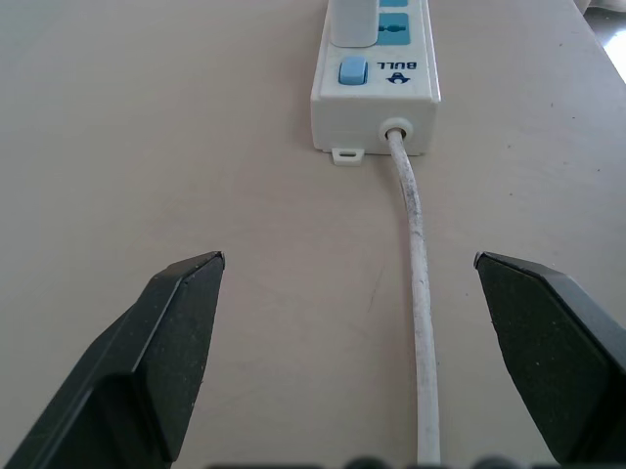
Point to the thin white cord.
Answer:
(419, 293)

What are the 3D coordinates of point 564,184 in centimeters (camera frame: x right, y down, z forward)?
(11.9, -2.5, 18.0)

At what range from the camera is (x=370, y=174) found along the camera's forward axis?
18.6 cm

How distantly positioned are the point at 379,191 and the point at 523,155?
7.7 cm

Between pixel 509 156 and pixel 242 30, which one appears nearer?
pixel 509 156

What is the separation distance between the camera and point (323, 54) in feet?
0.60

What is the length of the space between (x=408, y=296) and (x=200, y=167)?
0.12 meters

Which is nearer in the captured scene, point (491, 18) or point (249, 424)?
point (249, 424)

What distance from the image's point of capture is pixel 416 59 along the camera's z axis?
0.18 m

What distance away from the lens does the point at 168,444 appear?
0.219 feet

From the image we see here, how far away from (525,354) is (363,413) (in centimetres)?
6.8

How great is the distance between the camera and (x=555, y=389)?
68mm

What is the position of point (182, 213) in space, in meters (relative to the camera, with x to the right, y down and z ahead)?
(-0.061, -0.011, 0.180)

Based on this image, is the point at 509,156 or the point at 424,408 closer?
the point at 424,408

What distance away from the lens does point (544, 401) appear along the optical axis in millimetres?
71

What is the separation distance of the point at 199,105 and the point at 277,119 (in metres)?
0.05

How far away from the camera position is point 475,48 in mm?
240

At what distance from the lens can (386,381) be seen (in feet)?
0.44
